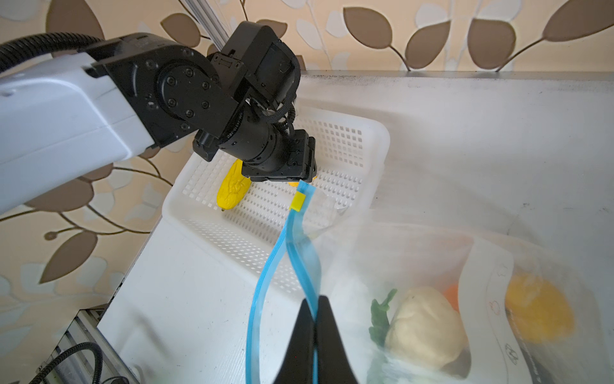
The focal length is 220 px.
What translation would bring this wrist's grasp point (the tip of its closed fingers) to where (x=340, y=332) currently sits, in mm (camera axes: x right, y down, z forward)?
(37, 138, 201)

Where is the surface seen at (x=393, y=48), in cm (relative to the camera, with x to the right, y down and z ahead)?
(16.9, -27.6, 46.2)

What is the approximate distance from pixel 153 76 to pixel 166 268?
18.01 inches

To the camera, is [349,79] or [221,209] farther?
[349,79]

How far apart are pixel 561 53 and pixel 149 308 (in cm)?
87.3

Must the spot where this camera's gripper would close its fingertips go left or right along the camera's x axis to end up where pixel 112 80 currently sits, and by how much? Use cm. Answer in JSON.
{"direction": "left", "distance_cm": 12.2}

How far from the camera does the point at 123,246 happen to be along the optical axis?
543 millimetres

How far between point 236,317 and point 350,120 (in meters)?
0.368

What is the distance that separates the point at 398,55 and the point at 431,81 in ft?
0.303

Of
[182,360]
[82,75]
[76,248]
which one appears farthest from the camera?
[76,248]

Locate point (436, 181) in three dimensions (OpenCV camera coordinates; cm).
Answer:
(20.0, -0.8, 35.6)

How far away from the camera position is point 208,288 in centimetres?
41.6

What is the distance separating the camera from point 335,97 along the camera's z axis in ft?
1.672

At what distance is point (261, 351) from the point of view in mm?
338

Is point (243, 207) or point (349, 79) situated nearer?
point (243, 207)

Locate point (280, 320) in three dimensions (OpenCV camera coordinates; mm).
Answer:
(-55, 203, 348)

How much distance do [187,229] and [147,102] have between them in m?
0.256

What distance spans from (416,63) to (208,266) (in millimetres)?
595

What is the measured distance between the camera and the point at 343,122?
0.340 m

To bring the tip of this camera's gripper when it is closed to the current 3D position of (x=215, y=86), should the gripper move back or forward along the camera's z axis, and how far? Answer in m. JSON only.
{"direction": "forward", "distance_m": 0.076}

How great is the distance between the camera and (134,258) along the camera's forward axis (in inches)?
22.39

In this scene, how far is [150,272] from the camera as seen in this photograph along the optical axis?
1.569 ft

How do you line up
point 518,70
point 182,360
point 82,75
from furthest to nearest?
point 518,70
point 182,360
point 82,75

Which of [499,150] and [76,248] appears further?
[76,248]

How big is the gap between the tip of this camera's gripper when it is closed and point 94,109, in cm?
16.6

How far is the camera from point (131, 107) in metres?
0.141

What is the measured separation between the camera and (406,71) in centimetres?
49.1
